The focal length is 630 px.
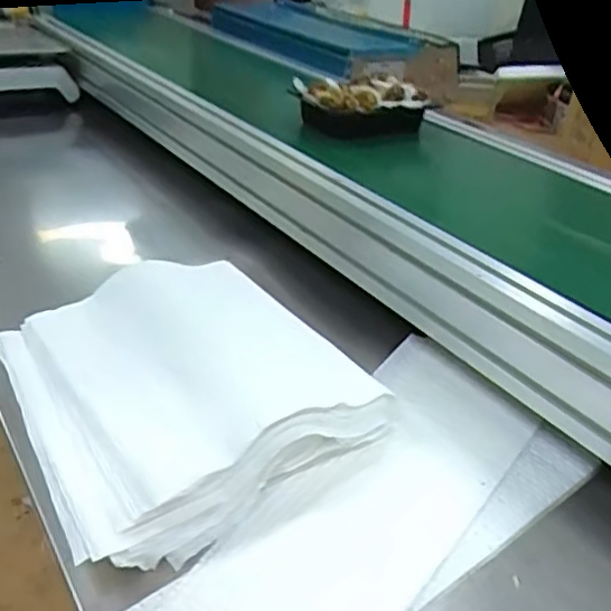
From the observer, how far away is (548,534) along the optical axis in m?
0.455

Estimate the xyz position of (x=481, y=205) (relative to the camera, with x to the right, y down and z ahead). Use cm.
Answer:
(29.2, -16.6, 105.0)

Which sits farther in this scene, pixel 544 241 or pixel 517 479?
pixel 544 241

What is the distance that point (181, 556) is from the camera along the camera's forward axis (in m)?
0.407

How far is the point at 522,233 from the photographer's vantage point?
43.55 inches

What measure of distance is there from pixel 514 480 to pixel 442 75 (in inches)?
39.76

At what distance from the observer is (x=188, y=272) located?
2.074 feet

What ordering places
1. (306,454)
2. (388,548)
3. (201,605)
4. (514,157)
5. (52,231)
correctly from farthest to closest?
(52,231) > (514,157) > (306,454) > (388,548) > (201,605)

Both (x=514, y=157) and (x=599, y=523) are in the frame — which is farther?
(x=514, y=157)

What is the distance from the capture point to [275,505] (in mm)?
446

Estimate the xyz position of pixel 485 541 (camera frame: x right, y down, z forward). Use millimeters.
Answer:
(124, 163, 438)

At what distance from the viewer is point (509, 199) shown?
1.064m

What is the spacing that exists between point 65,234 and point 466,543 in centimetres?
97.9

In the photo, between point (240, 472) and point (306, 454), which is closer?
point (240, 472)

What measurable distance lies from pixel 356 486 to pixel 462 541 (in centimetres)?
8.2

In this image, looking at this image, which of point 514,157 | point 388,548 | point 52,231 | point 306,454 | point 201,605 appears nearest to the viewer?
point 201,605

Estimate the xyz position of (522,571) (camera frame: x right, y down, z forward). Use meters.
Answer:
(0.145, 0.178, 0.425)

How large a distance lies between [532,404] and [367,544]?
0.749 ft

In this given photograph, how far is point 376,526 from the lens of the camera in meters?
0.436

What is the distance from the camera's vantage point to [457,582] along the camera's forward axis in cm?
40.9

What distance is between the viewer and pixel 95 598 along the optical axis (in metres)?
0.380

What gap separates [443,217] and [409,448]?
59.6 centimetres

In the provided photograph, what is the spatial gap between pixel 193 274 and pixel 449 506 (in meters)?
0.328
